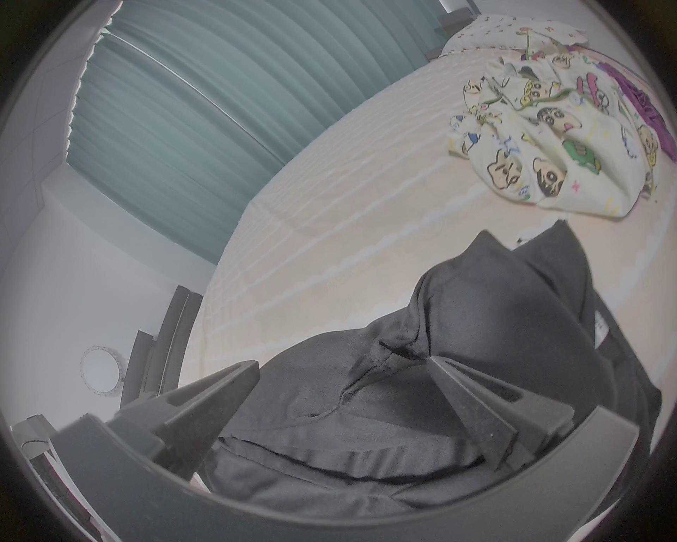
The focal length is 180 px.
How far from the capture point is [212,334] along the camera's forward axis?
43.7 cm

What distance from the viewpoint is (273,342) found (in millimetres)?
240

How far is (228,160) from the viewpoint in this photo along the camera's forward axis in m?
1.226

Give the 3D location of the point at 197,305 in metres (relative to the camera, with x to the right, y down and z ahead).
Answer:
(-1.623, 0.398, 1.762)

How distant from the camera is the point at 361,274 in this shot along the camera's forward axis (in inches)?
7.90

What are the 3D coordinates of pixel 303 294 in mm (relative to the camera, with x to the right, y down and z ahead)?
(-49, 32, 249)

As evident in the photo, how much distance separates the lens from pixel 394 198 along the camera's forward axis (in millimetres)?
227

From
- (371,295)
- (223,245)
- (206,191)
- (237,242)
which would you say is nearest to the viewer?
(371,295)

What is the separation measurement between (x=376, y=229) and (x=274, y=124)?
4.598 ft

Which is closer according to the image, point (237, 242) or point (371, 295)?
point (371, 295)

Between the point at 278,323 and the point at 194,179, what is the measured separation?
1.863 metres

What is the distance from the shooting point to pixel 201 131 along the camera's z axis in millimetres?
992

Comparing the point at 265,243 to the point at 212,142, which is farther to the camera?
the point at 212,142

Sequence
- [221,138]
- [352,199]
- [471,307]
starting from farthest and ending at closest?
[221,138] > [352,199] > [471,307]

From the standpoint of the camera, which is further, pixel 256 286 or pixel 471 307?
pixel 256 286

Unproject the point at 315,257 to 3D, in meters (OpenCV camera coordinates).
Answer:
(-0.034, -0.020, 0.274)

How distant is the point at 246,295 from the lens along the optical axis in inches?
15.04

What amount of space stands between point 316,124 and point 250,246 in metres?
1.111

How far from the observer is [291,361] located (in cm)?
18.7

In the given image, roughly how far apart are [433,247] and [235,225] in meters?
2.056

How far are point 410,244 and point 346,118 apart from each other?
0.890 meters

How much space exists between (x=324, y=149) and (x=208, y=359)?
76.5 centimetres

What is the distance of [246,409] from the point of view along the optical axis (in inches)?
7.47
